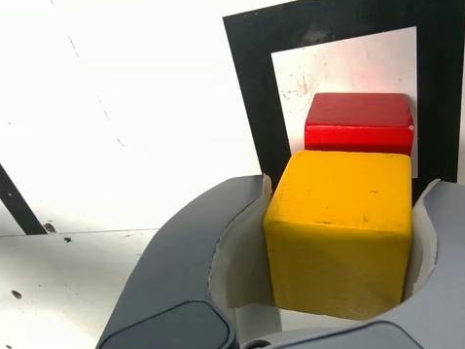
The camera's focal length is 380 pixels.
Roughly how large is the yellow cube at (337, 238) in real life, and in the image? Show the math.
Real size ≈ 5.4 cm
Opposite edges: (335, 315), (340, 152)
Size in pixels = √((340 - 335)² + (315 - 152)²) = 163 px
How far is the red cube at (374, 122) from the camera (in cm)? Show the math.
Real size ≈ 3.9 cm
Opposite edges: (306, 119), (413, 125)
Size in pixels = √((413 - 306)² + (125 - 119)²) = 107 px
Depth = focal length × real size / size in pixels = 380 × 3.9 / 107 = 13.9 cm
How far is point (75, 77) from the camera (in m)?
0.195
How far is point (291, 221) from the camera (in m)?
0.105
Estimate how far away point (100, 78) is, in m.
0.192
